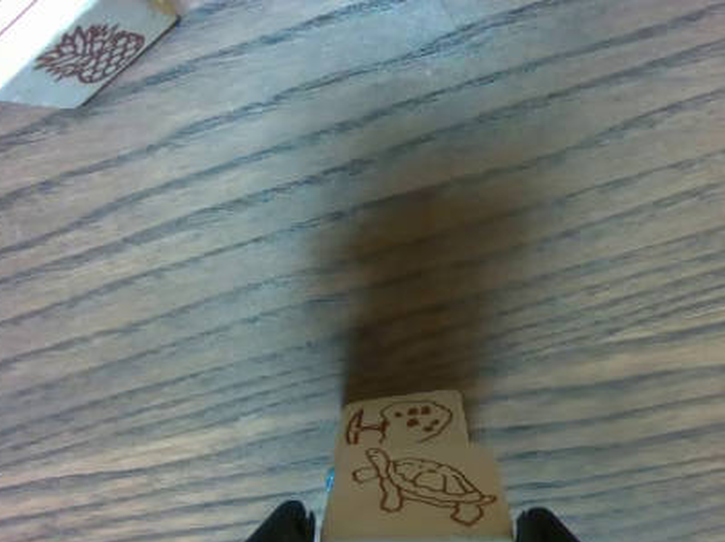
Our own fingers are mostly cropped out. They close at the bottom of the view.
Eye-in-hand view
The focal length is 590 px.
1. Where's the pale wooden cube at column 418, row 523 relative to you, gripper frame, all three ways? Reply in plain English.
Using the gripper's own axes, the move from the fingertips to the pale wooden cube at column 418, row 523 is 2 mm left, 6 mm up and 3 mm back.
